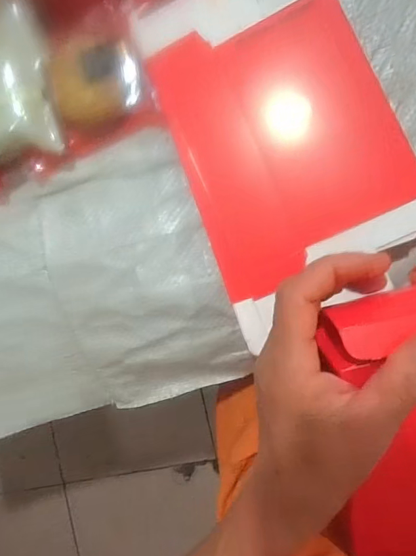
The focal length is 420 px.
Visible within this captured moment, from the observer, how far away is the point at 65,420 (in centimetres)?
106.7

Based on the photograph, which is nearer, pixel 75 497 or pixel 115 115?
pixel 115 115

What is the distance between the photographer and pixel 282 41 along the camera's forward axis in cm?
31.1

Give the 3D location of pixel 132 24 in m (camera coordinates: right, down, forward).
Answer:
(-0.059, -0.195, 0.326)

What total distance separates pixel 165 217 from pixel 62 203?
0.311ft

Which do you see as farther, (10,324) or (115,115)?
(10,324)

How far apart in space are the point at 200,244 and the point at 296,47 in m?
0.16

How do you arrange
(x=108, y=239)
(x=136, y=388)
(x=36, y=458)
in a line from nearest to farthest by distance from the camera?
1. (x=108, y=239)
2. (x=136, y=388)
3. (x=36, y=458)

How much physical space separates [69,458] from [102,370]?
0.84 meters

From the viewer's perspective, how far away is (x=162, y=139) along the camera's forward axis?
343mm

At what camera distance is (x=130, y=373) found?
38.5cm

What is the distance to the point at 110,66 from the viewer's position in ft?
1.09

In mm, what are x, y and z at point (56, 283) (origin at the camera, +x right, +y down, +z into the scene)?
(-128, 5, 358)

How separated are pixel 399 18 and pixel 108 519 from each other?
1228 mm

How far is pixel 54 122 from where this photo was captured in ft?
1.11

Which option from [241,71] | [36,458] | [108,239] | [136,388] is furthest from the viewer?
[36,458]

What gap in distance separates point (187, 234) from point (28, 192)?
14.8cm

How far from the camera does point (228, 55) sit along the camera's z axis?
0.32m

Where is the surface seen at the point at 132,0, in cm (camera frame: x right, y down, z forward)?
(-5.7, -21.1, 32.1)

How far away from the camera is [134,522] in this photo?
3.672 feet

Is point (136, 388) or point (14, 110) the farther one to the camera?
point (136, 388)

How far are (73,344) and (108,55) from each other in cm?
24.0

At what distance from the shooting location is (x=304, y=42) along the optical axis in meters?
0.31
